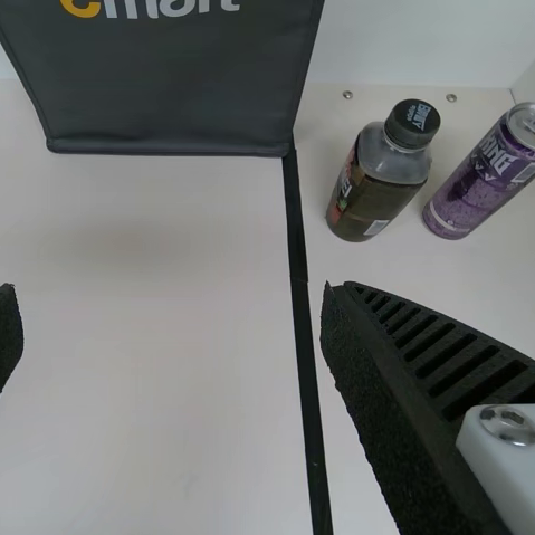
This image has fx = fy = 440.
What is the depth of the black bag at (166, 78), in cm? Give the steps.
Physical size ≈ 29.3 cm
Endpoints: (20, 78), (304, 78)
Size in pixels = 304 − 20 = 284 px
Depth = focal length × physical size ÷ size in pixels = 440 × 29.3 ÷ 284 = 45.4 cm
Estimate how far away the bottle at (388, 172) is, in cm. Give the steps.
Physical size ≈ 7.0 cm
Endpoints: (349, 153), (419, 188)
Size in pixels = √((419 − 349)² + (188 − 153)²) = 78 px
Depth = focal length × physical size ÷ size in pixels = 440 × 7.0 ÷ 78 = 39.5 cm
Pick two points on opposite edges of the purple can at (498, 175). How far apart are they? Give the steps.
Physical size ≈ 5.6 cm
Endpoints: (475, 149), (514, 194)
Size in pixels = √((514 − 475)² + (194 − 149)²) = 60 px
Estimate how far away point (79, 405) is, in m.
0.415
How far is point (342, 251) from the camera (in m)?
0.492
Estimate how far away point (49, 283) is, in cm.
46.7
